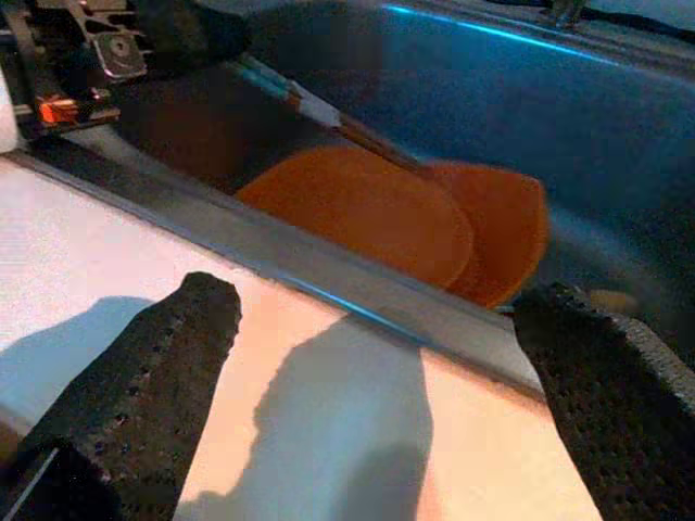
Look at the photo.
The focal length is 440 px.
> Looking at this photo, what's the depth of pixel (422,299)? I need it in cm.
Somewhere near 13.9 centimeters.
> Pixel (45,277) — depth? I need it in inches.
Roughly 5.5 inches from the viewpoint.
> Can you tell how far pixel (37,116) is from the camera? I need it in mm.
About 179 millimeters.
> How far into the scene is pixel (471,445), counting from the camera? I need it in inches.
4.4 inches or so.
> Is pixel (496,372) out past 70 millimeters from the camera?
yes
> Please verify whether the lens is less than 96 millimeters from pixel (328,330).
no
